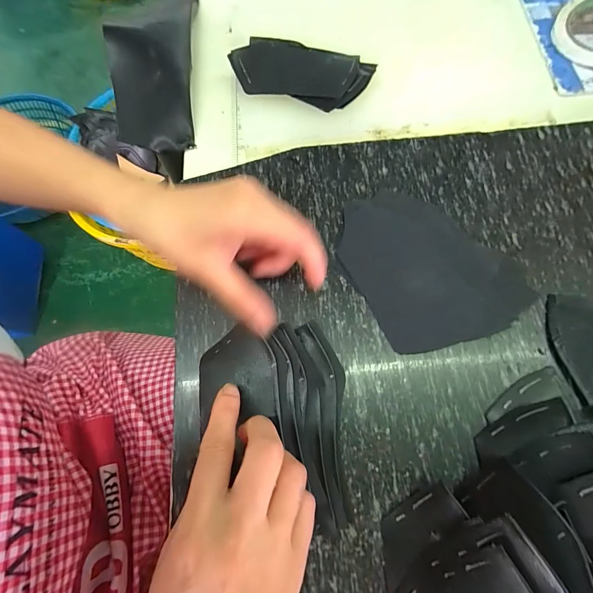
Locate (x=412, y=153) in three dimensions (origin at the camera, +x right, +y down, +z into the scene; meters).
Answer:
(0.108, -0.133, 0.298)

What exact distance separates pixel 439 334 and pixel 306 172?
18.2 cm

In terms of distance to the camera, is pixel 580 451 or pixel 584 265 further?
pixel 584 265

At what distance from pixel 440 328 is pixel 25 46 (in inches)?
93.04

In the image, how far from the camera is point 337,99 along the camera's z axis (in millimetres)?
309

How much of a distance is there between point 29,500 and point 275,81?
38.5 cm

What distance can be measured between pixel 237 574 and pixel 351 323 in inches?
6.44

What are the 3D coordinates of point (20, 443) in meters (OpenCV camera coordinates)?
(-0.175, 0.093, 0.203)

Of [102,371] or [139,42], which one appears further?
[102,371]

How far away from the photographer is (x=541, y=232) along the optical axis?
0.882 ft

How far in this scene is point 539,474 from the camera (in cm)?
19.0

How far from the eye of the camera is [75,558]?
223 millimetres

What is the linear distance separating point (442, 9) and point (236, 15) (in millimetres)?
245

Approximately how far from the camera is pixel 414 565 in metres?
0.191

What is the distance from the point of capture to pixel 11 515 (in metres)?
0.180

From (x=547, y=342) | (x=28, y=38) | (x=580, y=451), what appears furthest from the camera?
(x=28, y=38)

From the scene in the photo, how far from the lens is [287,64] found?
1.053 ft

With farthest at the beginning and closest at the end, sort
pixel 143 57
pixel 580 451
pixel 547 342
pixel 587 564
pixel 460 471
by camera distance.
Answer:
1. pixel 143 57
2. pixel 547 342
3. pixel 460 471
4. pixel 580 451
5. pixel 587 564

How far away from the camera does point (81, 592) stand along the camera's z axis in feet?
0.872

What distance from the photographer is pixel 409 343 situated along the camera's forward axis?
0.240 meters

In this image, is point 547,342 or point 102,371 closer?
point 547,342

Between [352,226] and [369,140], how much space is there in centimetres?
9.8

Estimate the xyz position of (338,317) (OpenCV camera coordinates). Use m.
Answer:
(0.033, 0.017, 0.250)
